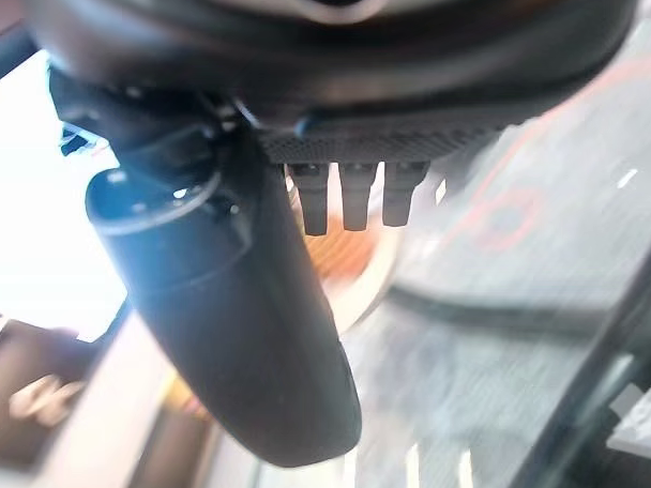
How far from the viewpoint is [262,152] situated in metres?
0.065

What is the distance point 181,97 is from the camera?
0.053 meters

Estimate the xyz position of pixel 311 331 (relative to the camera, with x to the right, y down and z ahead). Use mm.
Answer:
(-4, 23, 84)

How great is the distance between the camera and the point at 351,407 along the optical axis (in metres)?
0.107

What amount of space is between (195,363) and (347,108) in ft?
0.208

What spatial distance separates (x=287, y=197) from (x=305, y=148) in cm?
1.2

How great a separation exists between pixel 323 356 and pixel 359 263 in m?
0.382

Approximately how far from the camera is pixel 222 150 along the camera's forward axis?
0.057 meters

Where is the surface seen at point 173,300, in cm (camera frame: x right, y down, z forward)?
(-3.0, 1.1, 6.5)

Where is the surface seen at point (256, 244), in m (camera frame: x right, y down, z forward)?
(-0.014, 0.000, 0.065)

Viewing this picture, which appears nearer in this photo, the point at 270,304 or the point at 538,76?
the point at 538,76

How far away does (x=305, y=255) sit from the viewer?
0.081 meters

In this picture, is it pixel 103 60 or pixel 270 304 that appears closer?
pixel 103 60

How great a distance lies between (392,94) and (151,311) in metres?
0.061

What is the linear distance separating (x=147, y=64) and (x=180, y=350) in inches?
2.18

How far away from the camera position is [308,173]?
101mm

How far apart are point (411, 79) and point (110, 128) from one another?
0.162 feet

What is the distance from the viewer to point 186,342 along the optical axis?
70 mm

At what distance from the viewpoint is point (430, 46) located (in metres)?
0.046

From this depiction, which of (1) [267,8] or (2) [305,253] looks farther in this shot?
(2) [305,253]

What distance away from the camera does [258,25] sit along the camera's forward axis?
0.044m
